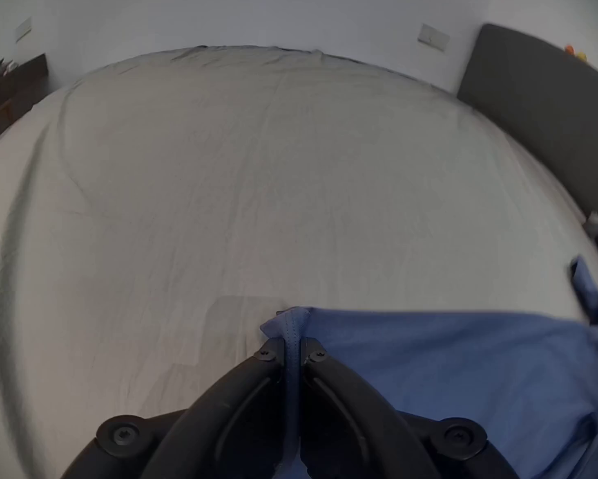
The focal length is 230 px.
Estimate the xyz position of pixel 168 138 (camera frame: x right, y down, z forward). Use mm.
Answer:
(-145, -114, 217)

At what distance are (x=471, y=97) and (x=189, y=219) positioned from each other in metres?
1.358

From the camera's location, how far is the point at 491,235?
0.191 metres

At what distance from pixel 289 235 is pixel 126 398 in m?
0.140

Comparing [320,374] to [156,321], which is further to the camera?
[156,321]

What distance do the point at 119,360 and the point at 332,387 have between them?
4.29 inches

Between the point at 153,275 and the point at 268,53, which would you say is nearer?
the point at 153,275

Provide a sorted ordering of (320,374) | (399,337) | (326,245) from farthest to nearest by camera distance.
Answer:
(326,245)
(399,337)
(320,374)

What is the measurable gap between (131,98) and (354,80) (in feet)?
1.685

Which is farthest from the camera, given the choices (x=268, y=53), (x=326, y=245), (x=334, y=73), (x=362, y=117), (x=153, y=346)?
(x=268, y=53)

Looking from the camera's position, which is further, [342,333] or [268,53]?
[268,53]

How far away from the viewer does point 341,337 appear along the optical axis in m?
0.118

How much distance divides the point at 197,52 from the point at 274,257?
0.944 m

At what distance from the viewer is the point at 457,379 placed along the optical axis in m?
0.106

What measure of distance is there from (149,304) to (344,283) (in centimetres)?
11.5

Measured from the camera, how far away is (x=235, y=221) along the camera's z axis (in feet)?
0.513

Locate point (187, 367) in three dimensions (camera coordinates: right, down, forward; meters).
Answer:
(-0.055, 0.063, 0.095)

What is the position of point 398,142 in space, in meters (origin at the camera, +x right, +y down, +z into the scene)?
(0.135, -0.131, 0.280)

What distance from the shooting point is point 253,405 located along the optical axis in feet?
0.199

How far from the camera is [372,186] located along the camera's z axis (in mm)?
204

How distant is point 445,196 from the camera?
21.8cm

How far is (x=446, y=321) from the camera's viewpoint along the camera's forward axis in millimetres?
128

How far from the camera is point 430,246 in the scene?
6.59 inches
